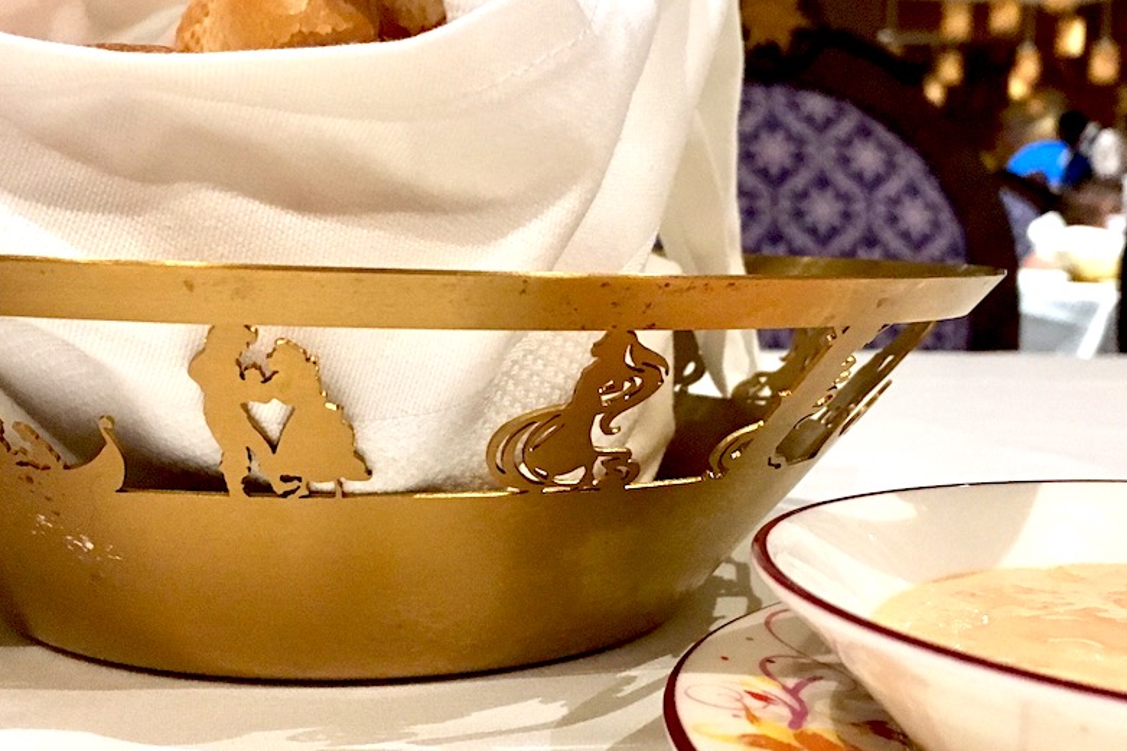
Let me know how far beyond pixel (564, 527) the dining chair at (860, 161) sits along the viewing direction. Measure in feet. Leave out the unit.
4.0
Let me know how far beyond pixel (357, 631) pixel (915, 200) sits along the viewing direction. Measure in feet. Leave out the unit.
4.0
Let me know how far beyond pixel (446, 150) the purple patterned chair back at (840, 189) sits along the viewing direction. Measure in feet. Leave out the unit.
4.1
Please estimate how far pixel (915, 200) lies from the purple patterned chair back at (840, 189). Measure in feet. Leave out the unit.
0.3
